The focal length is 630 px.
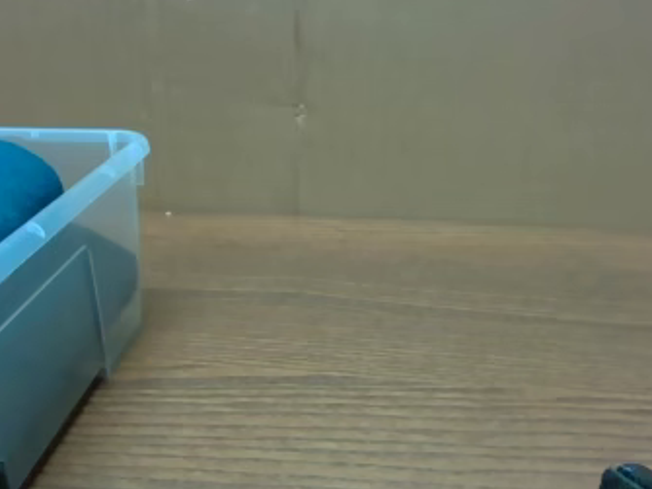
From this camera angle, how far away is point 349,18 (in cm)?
56.7

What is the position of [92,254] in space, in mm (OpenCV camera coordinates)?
(-135, 6, 360)

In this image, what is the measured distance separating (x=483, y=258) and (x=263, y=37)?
0.280 meters

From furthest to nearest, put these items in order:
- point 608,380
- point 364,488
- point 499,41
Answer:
point 499,41 > point 608,380 > point 364,488

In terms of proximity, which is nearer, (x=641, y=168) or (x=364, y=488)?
(x=364, y=488)

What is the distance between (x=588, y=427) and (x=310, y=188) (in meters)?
0.354

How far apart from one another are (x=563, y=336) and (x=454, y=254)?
0.138 m

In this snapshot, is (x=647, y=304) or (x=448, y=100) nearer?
(x=647, y=304)

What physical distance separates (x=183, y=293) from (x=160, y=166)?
0.188 metres

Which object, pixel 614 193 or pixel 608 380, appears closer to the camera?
pixel 608 380

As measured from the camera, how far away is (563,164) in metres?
0.598

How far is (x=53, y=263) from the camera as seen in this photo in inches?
12.31

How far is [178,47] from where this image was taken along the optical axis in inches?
23.25

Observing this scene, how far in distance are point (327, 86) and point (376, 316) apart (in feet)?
0.775

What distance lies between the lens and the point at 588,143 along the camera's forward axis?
0.589 metres

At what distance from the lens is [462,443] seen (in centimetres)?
35.3

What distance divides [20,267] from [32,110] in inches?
16.06

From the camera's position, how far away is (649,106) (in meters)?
0.571

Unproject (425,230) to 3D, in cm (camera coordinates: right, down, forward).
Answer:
(9.4, -1.3, 60.8)

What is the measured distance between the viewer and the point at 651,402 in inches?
15.20

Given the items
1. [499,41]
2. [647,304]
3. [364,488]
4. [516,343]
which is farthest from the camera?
[499,41]

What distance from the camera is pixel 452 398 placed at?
388 millimetres

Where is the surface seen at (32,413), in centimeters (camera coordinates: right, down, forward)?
(-15.1, 8.7, 31.6)
